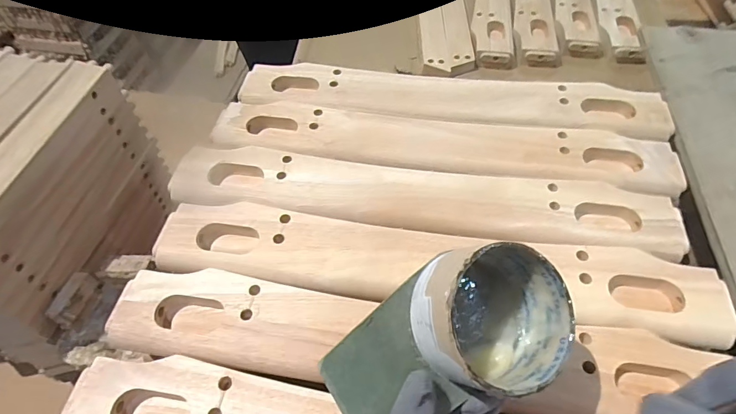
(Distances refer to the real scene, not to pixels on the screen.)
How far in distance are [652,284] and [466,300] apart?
0.652 feet

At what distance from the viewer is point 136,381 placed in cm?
32.5

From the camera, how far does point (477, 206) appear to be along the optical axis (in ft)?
1.346

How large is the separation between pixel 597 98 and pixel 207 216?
45.4cm

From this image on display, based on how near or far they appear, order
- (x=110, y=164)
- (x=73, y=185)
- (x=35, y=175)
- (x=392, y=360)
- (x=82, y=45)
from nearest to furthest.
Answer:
1. (x=392, y=360)
2. (x=35, y=175)
3. (x=73, y=185)
4. (x=110, y=164)
5. (x=82, y=45)

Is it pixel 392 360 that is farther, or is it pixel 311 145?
pixel 311 145

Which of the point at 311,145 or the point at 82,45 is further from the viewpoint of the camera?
the point at 82,45

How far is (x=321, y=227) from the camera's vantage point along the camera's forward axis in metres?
0.401

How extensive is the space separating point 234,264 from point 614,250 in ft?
1.106

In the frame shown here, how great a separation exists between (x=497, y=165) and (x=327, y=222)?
0.609ft

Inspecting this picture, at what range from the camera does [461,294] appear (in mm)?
275

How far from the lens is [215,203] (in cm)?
42.3

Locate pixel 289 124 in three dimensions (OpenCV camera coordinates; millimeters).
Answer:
(-91, -96, 494)

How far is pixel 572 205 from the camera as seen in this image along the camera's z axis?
1.328ft

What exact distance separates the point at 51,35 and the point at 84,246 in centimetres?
167.0

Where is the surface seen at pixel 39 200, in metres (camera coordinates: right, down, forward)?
(-0.355, -0.007, 0.458)

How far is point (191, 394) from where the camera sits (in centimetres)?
31.8

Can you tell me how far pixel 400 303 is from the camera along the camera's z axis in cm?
25.8

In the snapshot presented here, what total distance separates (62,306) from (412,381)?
440 millimetres

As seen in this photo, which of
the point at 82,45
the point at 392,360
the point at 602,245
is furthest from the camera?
the point at 82,45

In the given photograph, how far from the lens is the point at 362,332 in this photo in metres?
0.246

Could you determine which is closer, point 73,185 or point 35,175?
point 35,175

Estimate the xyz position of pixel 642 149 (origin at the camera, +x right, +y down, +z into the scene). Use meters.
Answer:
(0.287, -0.060, 0.443)
